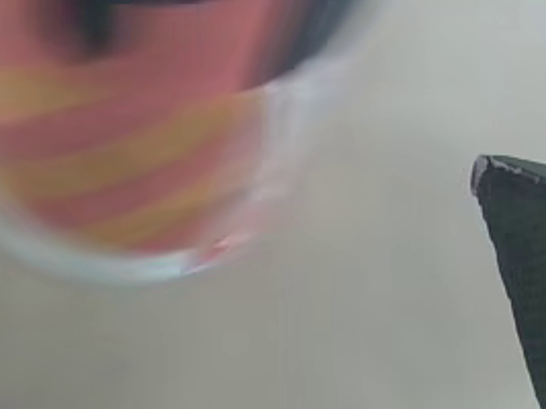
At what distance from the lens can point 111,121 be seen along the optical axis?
0.098m

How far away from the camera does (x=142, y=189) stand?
11.1cm

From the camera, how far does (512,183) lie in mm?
101

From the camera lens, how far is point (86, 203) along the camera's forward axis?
4.46 inches

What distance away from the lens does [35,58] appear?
0.296ft

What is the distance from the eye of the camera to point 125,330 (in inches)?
4.95

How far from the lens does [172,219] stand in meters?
0.120

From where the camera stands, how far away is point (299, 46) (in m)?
0.096

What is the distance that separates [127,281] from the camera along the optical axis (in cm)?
13.0
